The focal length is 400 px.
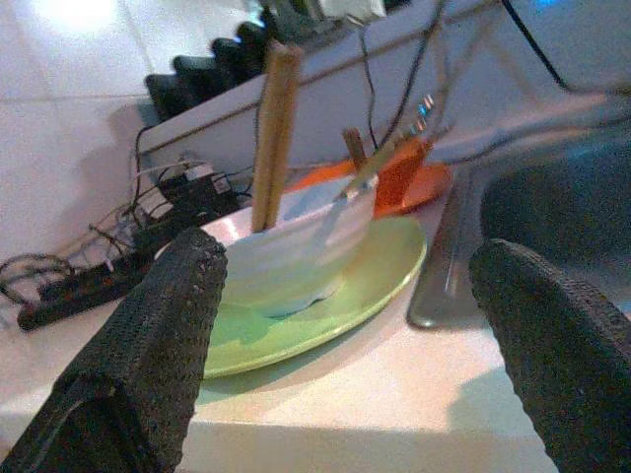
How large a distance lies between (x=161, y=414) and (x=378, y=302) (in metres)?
0.16

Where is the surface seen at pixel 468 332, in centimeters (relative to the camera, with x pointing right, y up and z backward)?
(6.9, -4.4, -18.2)

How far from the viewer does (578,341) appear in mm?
63

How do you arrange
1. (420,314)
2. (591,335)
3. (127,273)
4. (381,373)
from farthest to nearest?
(127,273) → (420,314) → (381,373) → (591,335)

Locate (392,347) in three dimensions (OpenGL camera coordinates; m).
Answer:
(0.036, -0.053, -0.192)

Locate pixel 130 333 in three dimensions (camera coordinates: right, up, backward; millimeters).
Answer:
(-31, -16, -64)

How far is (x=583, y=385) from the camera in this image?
2.47 inches

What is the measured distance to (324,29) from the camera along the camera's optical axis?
538mm

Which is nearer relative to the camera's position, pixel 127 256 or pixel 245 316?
pixel 245 316

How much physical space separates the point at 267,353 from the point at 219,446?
0.163ft

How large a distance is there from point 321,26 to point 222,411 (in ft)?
1.69

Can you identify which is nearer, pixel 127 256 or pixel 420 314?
pixel 420 314

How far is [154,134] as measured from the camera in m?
0.77

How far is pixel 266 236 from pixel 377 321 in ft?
0.25

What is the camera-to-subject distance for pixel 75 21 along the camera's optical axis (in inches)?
29.46

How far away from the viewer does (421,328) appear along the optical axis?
0.20 meters

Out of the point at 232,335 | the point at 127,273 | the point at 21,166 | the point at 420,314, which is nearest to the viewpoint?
the point at 420,314

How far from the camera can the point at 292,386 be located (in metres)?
0.19

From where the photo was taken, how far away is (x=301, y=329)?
229 millimetres

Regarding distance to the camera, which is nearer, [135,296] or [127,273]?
[135,296]

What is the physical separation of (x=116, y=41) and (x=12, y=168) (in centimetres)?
36.6

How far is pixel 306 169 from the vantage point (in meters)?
0.66

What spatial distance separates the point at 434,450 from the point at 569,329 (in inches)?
3.72
